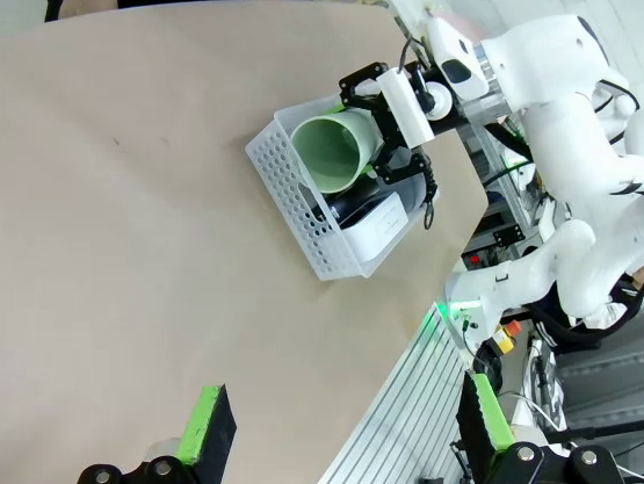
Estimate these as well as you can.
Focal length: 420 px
What's the distance to the spot at pixel 542,62 from the camera position? No need to be exact. Answer: Approximately 36 cm
closer one? the spot at pixel 475,14 / the spot at pixel 615,41 Answer: The spot at pixel 615,41
Is the spot at pixel 17,359 out past 60 cm from the camera? (yes/no) Answer: No
Depth estimate for the spot at pixel 482,16, please. No need to be exact. Answer: Approximately 268 cm
What is the depth value of the spot at pixel 21,187? No need to be exact. Answer: Approximately 30 cm
How much is the distance from the spot at pixel 542,62 to the spot at pixel 17,359? No need to be exact. Answer: Approximately 54 cm
Please determine how far apart the spot at pixel 615,41 and the spot at pixel 21,187 are. No need to be exact. Answer: Approximately 325 cm
